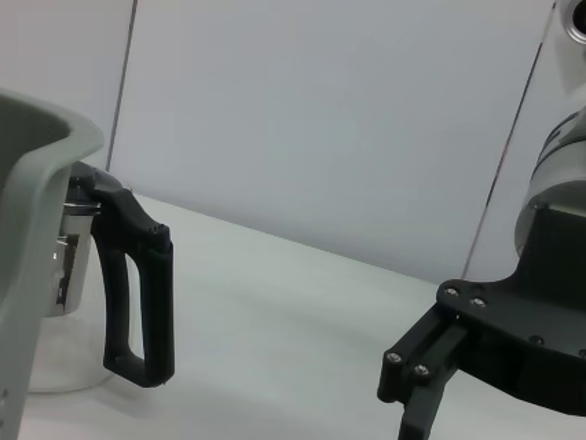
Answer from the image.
Operator: Camera-to-surface at (256, 14) range?
A: 388 mm B: 820 mm
Robot: B
Operator: How far back from the lens is the surface at (314, 32)?
A: 1562 mm B: 426 mm C: 815 mm D: 2991 mm
Robot: C
Operator: Between the surface at (411, 8) and the surface at (359, 407), what's closest to the camera?
A: the surface at (359, 407) B: the surface at (411, 8)
Robot: A
Operator: How far is the surface at (255, 114) from me, looking through this camera?
A: 391 mm B: 846 mm
Robot: B
Operator: Is the surface at (447, 237) more than 400 mm from where the picture was taken?
A: Yes B: No
Robot: A
